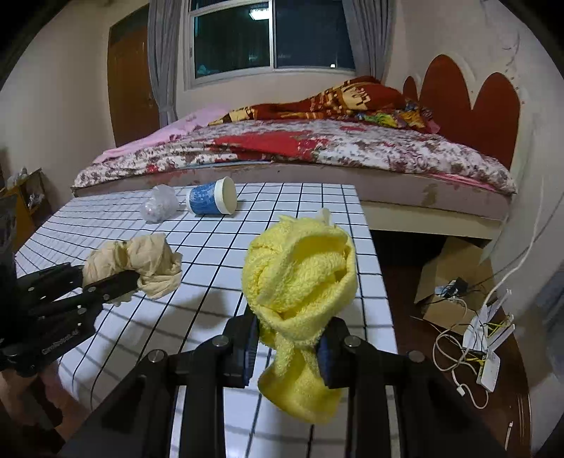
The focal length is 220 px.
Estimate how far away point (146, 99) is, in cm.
157.4
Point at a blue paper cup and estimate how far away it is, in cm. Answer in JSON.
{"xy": [216, 197], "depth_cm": 35.9}
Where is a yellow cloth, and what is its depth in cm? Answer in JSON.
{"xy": [300, 266], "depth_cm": 8.2}
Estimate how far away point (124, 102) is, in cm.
156.6
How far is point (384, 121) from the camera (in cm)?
100.4
